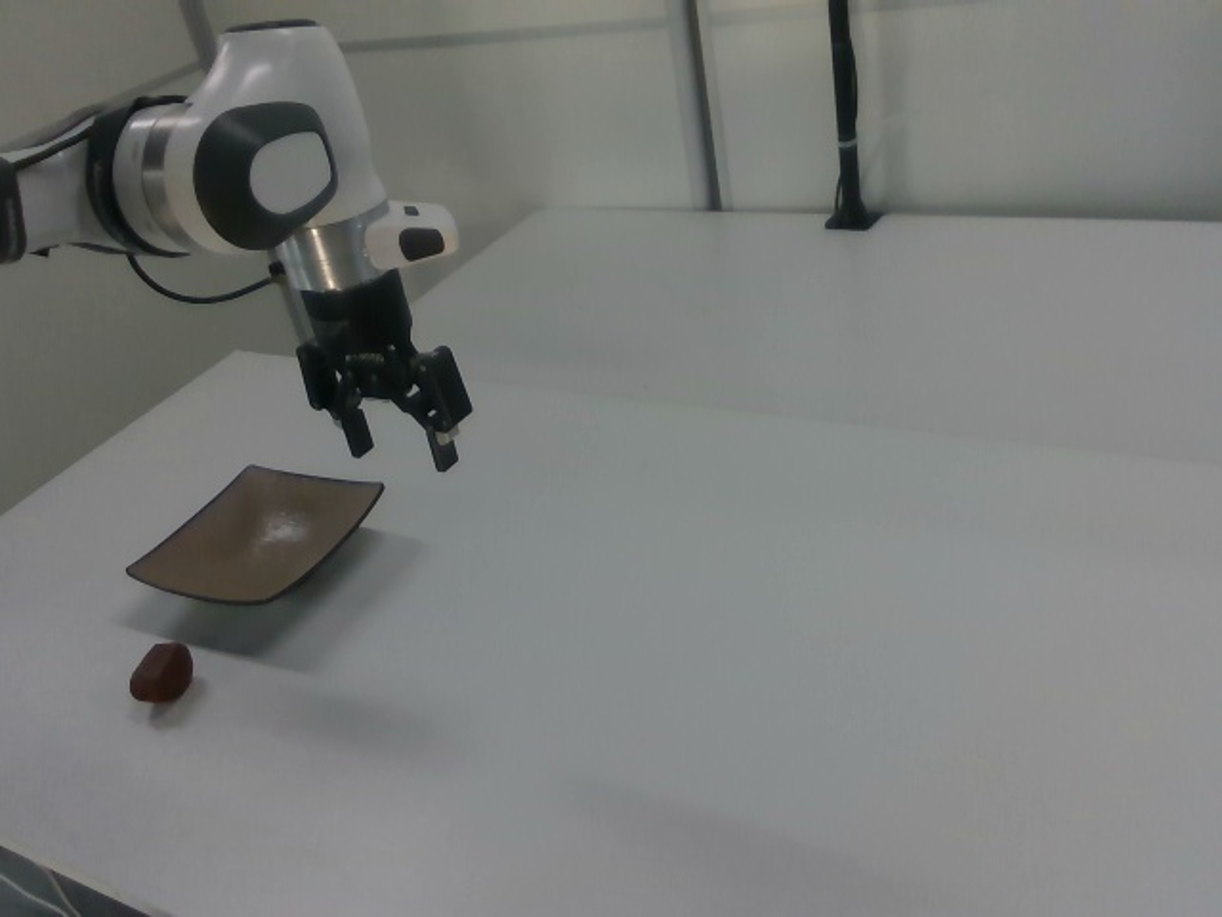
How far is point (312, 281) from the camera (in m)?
0.840
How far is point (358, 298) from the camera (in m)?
0.853
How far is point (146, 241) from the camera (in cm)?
76.7
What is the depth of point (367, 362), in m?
0.905
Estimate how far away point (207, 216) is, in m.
0.721
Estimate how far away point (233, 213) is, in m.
0.724
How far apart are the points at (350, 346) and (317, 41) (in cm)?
21.7
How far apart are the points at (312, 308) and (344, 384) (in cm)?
8.0
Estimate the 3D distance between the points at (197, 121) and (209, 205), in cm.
5.4
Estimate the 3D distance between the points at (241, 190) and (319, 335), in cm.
17.4
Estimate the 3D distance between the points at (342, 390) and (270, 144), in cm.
24.8
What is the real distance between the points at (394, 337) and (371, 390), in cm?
6.1
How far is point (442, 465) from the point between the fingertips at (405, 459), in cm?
5.0
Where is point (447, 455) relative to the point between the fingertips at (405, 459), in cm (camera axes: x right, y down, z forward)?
4.1, -0.3, -4.0
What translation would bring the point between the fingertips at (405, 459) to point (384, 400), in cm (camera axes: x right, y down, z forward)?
-0.9, -4.7, -4.3
